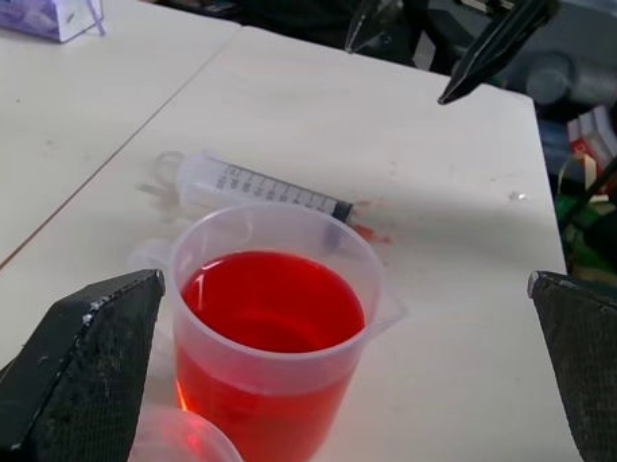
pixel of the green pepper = Green pepper not found
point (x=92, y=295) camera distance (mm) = 78
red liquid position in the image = (x=270, y=310)
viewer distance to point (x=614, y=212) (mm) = 1121
